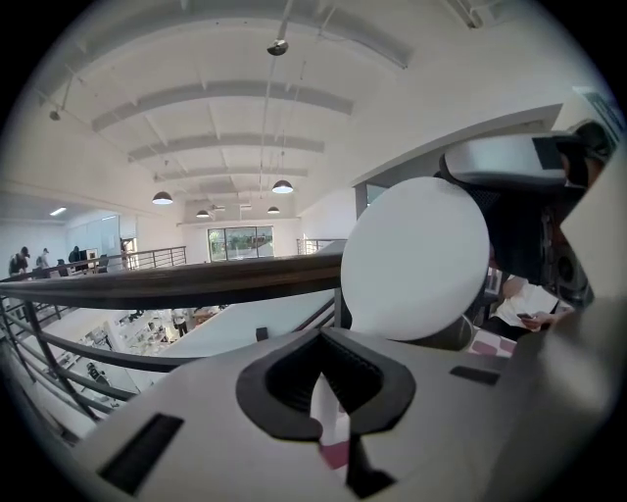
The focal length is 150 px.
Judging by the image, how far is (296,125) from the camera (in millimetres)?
2865

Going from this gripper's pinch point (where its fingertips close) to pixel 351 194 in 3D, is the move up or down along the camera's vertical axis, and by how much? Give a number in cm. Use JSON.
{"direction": "up", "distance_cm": 142.8}

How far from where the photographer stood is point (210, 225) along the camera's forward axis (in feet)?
17.77

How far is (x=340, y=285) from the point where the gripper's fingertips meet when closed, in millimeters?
229

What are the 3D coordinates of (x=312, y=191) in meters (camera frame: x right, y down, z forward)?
(-0.118, -2.171, 5.022)

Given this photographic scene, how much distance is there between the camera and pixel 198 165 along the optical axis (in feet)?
11.89

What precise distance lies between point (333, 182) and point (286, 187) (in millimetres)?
1213

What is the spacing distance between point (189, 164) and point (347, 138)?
4712mm

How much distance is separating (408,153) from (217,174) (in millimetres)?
5403

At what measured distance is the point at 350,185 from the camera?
316.1 centimetres

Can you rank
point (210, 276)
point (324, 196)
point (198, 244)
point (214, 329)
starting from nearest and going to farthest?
point (210, 276), point (214, 329), point (324, 196), point (198, 244)

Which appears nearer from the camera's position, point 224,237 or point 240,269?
point 240,269

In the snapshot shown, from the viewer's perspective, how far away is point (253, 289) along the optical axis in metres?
0.26

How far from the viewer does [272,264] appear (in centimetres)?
27.6

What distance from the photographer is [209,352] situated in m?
1.54

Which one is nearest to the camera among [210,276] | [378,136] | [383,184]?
[210,276]

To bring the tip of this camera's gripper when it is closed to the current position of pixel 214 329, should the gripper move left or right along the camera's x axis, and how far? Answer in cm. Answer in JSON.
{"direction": "left", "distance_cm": 134.2}

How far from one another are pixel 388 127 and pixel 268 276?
271.1 cm

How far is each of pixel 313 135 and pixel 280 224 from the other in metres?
3.71

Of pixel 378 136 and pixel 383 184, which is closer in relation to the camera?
pixel 378 136

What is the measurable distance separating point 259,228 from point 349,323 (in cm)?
624.0

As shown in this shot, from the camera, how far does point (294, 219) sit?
6352 mm

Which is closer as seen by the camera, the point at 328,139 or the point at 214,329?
the point at 214,329

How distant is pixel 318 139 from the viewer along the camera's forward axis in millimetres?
3513

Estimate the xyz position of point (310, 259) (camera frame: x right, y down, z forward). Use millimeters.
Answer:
(-11, 14, 302)

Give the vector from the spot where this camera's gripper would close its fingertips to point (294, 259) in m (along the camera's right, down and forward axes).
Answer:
(-0.050, -0.040, 0.183)

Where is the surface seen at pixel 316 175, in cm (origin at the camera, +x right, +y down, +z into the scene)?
(5.1, -255.2, 451.8)
